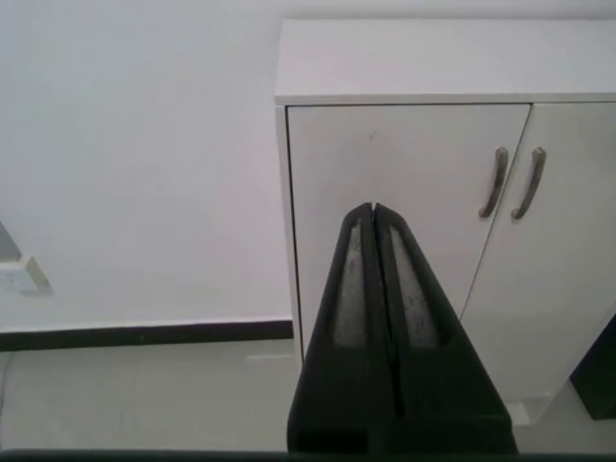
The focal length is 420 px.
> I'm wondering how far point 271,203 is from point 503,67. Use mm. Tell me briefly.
Taking depth into account, point 503,67 and point 271,203 are 447 millimeters apart.
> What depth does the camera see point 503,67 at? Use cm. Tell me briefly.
Relative to the camera, point 503,67 sits at a depth of 42.4 centimeters.
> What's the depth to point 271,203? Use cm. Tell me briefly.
Measured from the camera, point 271,203 is 76.2 centimeters away.
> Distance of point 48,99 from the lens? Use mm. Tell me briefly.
The range from the camera to point 48,99 is 644 millimeters.
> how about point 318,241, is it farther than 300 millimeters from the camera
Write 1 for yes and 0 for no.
1
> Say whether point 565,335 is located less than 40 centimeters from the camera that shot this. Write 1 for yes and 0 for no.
0
